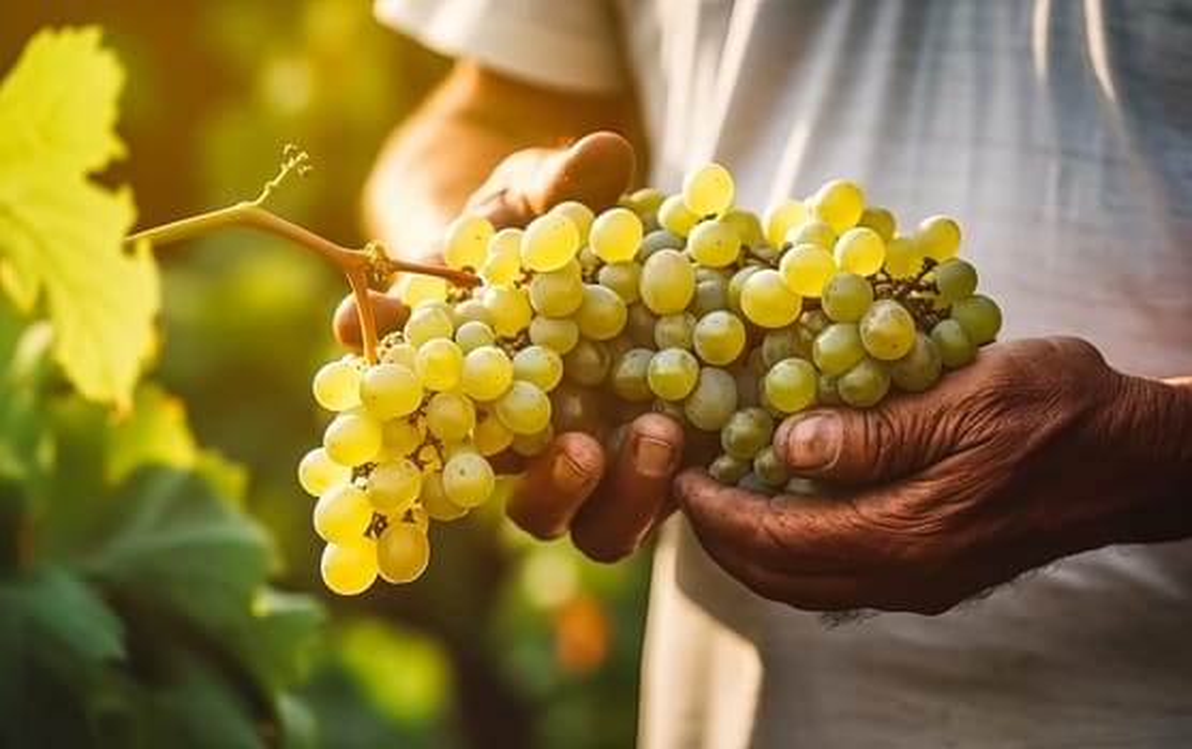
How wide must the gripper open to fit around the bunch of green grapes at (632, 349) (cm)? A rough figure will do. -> 10 centimetres
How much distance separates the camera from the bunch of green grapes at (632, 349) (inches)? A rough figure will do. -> 34 inches
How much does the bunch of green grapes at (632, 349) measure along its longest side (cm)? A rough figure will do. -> 23 centimetres
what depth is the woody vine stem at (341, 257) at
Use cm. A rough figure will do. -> 80 centimetres
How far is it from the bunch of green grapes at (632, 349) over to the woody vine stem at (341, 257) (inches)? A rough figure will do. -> 5 inches
